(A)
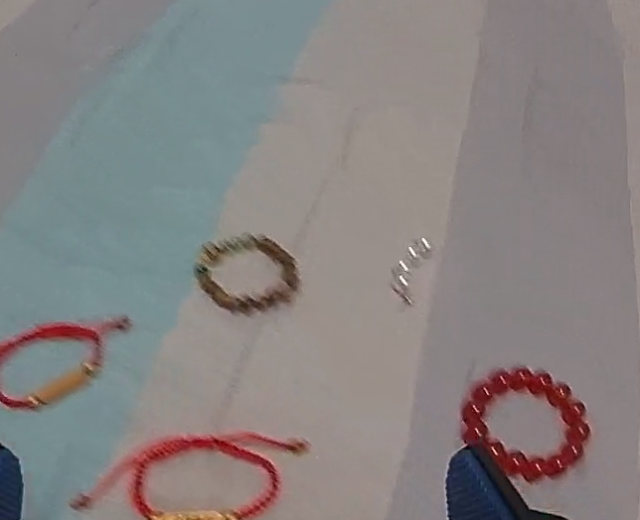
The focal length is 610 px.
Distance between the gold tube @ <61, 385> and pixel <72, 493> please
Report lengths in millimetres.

61 millimetres

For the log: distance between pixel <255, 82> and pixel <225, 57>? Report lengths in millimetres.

43 millimetres

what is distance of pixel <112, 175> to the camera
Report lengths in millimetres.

410 millimetres

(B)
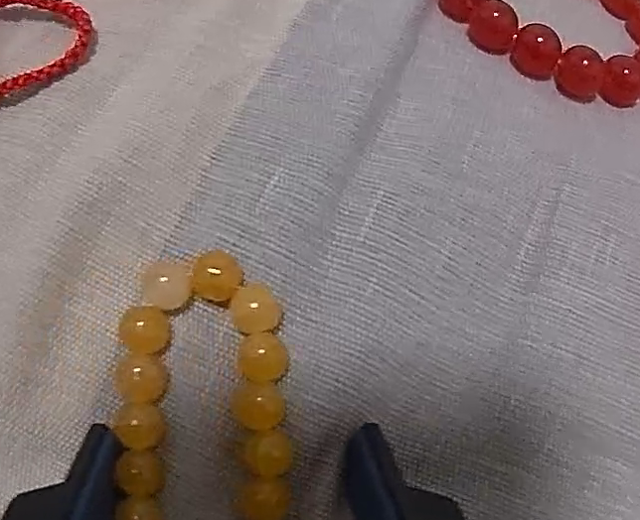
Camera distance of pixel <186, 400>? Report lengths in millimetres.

116 millimetres

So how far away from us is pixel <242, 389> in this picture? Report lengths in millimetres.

116 millimetres

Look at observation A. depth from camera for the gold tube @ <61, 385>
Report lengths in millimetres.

305 millimetres

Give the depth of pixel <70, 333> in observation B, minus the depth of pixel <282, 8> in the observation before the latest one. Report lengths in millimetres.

-428 millimetres

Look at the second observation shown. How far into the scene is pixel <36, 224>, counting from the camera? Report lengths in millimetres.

127 millimetres

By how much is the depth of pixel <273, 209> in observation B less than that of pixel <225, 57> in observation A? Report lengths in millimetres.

366 millimetres

